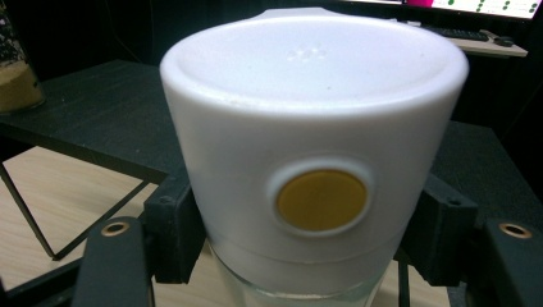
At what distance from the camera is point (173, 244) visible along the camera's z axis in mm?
70

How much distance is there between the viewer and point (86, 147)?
0.213 metres

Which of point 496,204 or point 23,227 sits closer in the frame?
point 496,204

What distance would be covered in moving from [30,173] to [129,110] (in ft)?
1.232

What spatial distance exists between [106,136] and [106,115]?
43 mm

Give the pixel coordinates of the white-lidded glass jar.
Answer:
(314,166)

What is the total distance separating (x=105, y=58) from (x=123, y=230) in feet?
5.593

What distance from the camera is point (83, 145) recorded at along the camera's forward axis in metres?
0.216

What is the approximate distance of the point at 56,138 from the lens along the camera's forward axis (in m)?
0.224

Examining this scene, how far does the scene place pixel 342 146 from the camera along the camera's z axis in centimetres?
4.6

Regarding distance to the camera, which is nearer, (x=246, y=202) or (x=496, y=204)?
(x=246, y=202)

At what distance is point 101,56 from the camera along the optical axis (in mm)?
1443

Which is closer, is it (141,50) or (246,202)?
(246,202)

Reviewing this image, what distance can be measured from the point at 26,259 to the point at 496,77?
234.9cm

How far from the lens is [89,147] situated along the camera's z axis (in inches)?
8.38

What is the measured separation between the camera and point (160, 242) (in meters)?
0.070

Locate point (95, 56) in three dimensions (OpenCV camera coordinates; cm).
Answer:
(-90.7, -49.8, 142.7)

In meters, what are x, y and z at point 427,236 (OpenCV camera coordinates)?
(0.042, 0.022, 0.074)
